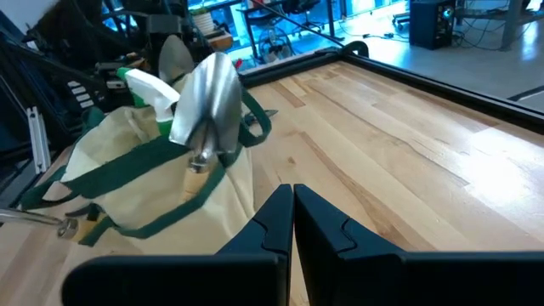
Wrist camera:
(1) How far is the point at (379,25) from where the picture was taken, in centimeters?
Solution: 400.6
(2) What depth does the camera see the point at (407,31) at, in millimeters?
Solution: 3546
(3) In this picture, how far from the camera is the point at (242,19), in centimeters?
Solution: 357.8
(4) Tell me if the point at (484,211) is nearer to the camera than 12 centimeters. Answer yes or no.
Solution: no
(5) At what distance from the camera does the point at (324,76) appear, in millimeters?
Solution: 669
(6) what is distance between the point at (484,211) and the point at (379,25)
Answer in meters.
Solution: 4.430
